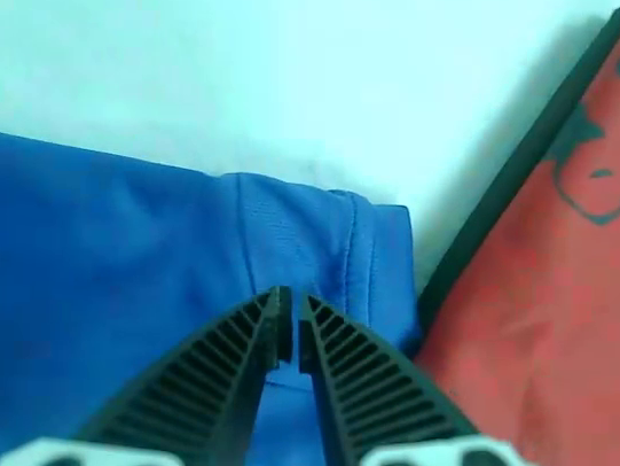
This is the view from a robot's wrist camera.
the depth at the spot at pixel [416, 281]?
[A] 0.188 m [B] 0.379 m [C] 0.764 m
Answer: A
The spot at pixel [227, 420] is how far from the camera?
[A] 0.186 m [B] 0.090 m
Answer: B
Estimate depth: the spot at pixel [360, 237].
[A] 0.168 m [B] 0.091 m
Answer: A
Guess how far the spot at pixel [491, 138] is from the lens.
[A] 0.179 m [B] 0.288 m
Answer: A
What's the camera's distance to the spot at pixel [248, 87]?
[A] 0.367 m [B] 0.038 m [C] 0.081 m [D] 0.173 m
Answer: D
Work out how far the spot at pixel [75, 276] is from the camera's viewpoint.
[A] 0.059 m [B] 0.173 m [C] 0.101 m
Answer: B
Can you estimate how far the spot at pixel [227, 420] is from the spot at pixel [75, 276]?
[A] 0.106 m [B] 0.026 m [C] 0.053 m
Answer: A
